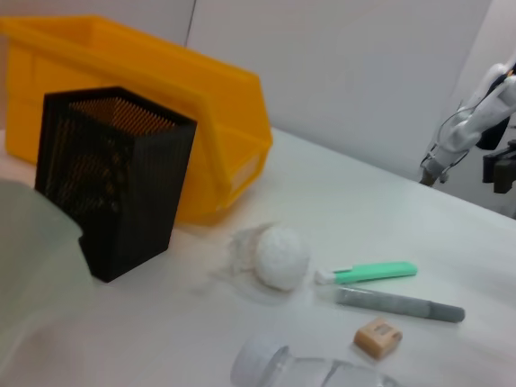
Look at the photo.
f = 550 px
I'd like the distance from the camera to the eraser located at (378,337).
Around 39.3 cm.

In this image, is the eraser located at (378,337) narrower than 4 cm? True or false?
True.

